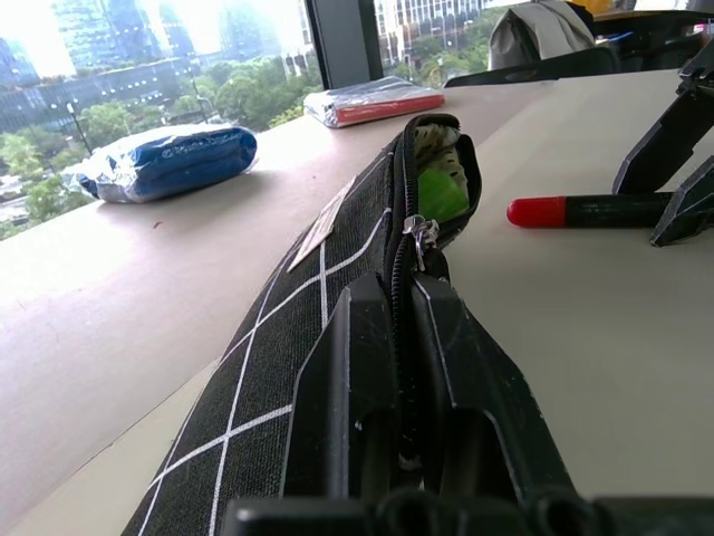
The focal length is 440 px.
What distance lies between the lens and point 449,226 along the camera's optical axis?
0.516ft

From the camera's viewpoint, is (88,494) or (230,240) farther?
(230,240)

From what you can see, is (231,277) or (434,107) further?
(434,107)

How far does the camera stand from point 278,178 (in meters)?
0.457

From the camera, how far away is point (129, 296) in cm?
29.0

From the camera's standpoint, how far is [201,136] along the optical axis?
46.1cm

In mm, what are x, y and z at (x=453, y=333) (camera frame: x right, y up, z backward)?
(15, -10, -71)

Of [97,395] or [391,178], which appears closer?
[391,178]

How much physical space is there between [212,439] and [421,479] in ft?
0.246

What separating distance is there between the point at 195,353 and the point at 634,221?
0.783ft

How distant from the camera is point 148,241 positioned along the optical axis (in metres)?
0.371

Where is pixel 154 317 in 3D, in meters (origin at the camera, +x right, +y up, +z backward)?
(-0.119, -0.028, -0.259)

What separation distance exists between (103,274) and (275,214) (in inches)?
5.43

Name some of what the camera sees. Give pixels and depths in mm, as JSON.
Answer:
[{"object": "lime-green highlighter", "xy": [442, 194], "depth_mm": 157}]

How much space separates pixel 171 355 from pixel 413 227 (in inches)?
6.59

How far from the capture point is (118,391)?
8.11 inches

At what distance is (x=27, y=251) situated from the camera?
40.9cm

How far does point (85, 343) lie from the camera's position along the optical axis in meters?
0.249
